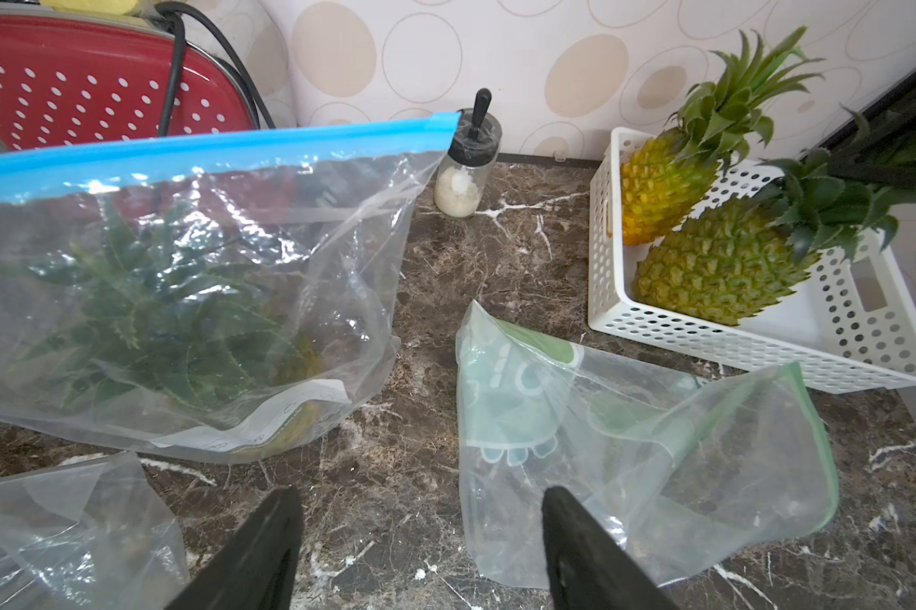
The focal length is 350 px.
(1) Listing them right to left as the camera sees them, which should I name first, the pineapple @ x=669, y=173 or the blue strip?
A) the blue strip
B) the pineapple
Solution: B)
(2) If a sensor reports each object's distance from the lens in meters, which reading would be lower, the pineapple or the blue strip?
A) the blue strip
B) the pineapple
Solution: A)
(3) If the robot finishes with the pineapple and moves on to the blue strip, is its sideways motion in the image to the left or right?
A) right
B) left
Solution: B)
(4) If you stood behind the camera looking the way it points, which hand would be on the side of the bag @ x=161, y=288: left or right?
A) right
B) left
Solution: B)
(5) If the left half of the photo were blacked out, could you still see the part of the bag @ x=161, y=288?
A) no
B) yes
Solution: A)
